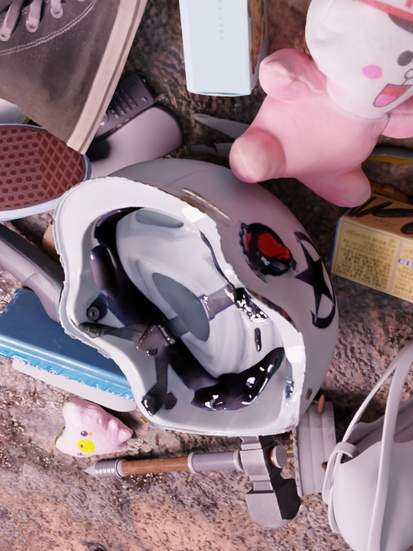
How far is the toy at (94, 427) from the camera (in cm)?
87.1
